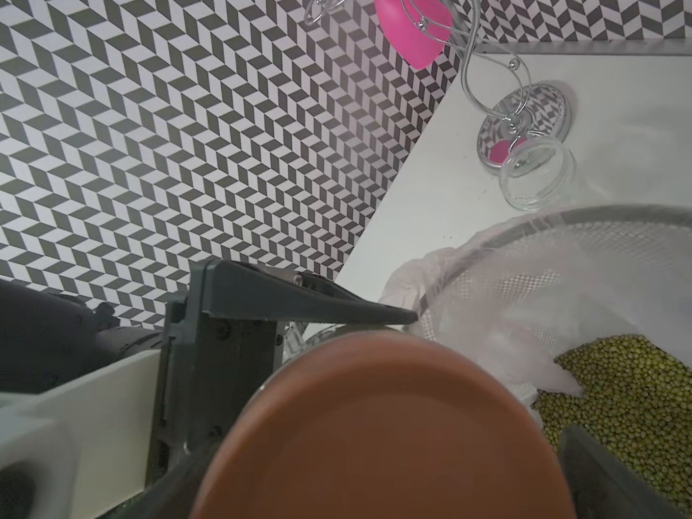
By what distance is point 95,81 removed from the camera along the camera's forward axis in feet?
1.646

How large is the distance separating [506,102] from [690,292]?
1.583 feet

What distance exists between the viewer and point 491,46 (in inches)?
24.74

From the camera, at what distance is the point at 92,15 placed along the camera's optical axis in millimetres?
472

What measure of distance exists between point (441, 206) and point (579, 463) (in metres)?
0.542

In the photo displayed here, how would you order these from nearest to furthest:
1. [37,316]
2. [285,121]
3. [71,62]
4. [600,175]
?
1. [37,316]
2. [600,175]
3. [71,62]
4. [285,121]

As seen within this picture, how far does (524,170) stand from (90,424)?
21.49 inches

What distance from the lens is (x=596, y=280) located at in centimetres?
18.8

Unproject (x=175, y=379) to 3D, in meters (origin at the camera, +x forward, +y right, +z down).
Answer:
(0.134, -0.066, 0.044)

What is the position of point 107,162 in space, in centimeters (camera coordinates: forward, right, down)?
(54.9, -37.5, -14.3)

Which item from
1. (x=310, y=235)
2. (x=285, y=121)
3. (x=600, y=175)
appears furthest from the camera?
(x=310, y=235)

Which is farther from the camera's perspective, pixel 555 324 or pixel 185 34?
pixel 185 34

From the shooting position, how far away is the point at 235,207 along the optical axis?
66.5cm

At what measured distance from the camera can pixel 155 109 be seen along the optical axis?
547 mm

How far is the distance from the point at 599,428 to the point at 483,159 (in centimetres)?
40.2

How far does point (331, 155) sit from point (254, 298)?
617 mm

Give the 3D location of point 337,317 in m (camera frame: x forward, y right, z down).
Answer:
(0.133, -0.003, 0.022)

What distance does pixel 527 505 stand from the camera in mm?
63

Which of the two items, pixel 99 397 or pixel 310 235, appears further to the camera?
pixel 310 235

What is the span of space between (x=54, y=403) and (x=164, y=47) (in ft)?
1.864

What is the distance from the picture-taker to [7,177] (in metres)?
0.505

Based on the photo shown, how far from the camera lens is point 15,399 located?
9.4 centimetres
